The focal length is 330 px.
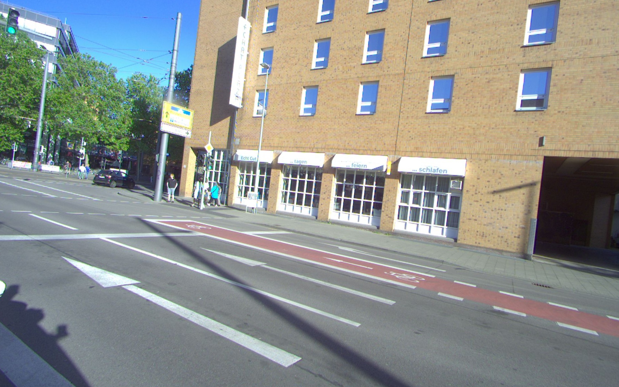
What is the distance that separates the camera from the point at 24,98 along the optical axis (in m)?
48.0

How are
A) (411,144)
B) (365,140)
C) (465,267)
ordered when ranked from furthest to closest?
(365,140), (411,144), (465,267)

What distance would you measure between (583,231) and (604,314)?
24303 mm

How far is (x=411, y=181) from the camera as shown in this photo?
56.2ft

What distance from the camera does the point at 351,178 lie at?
74.5 feet

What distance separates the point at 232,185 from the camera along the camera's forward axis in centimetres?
2347

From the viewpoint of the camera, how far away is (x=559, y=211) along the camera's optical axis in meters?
24.3

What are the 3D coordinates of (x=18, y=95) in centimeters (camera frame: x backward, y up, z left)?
(-5110, 1412, 4379)

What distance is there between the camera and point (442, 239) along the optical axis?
1581 centimetres

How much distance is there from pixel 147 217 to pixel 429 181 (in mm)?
12998

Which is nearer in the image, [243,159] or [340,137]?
[340,137]

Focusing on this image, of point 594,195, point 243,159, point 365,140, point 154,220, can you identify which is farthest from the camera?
point 594,195

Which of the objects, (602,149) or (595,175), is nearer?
(602,149)

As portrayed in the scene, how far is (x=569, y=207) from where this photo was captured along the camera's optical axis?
86.0 feet

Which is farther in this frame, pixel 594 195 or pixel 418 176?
pixel 594 195

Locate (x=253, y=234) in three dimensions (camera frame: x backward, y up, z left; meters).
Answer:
(-12.08, -1.45, 2.04)

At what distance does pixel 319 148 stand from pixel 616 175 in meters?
15.5

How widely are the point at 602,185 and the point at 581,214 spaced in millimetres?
5820

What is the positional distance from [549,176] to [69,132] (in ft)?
210

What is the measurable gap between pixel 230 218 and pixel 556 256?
16.1 m

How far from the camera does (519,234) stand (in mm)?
14118

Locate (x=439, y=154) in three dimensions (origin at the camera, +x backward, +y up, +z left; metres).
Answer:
(-16.12, 1.85, -6.36)

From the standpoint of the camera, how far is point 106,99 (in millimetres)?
57103
